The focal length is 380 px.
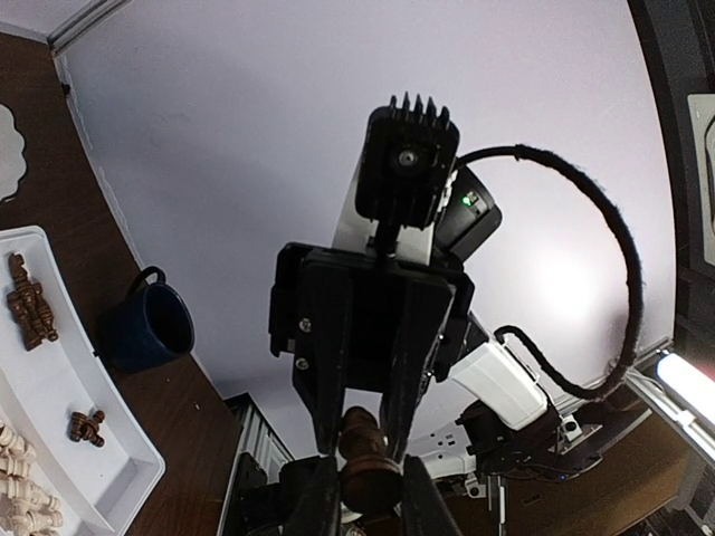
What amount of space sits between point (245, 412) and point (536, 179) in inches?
25.35

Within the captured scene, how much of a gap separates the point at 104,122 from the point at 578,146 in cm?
77.9

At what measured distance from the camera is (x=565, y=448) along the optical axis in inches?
25.87

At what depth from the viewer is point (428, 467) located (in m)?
0.421

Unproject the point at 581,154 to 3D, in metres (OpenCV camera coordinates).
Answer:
(0.369, -0.213, 0.553)

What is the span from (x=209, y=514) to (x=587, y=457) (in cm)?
61.6

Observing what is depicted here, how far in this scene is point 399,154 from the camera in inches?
5.66

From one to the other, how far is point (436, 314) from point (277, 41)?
490mm

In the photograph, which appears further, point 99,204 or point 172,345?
point 99,204

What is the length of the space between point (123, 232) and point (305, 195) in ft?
0.995

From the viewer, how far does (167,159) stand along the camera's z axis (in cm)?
49.3

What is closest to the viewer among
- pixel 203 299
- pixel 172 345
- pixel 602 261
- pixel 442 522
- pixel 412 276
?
pixel 442 522

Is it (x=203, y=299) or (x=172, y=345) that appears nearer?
(x=172, y=345)

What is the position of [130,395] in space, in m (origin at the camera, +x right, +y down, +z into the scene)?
(-0.274, 0.136, 0.362)

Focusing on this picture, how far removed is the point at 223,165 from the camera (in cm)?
50.8

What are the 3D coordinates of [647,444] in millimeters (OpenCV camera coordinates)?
(2022, 1205, 2009)

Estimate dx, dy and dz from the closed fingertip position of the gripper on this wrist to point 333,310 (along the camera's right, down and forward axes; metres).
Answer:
(-0.014, -0.040, 0.054)

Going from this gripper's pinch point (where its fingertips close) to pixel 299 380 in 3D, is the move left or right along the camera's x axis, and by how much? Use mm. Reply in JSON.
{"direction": "left", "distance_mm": 32}

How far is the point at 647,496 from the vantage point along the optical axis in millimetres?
2109

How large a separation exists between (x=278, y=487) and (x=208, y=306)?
0.303 m

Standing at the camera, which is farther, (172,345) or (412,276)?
(172,345)

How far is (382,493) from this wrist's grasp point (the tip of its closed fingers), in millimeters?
19

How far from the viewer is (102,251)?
15.88 inches

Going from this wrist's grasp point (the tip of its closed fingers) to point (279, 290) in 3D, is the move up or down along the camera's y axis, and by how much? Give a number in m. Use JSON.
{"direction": "up", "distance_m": 0.046}

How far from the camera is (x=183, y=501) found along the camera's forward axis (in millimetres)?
359

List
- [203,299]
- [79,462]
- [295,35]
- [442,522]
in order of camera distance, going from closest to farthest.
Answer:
[442,522]
[79,462]
[295,35]
[203,299]

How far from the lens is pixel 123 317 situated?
0.343 m
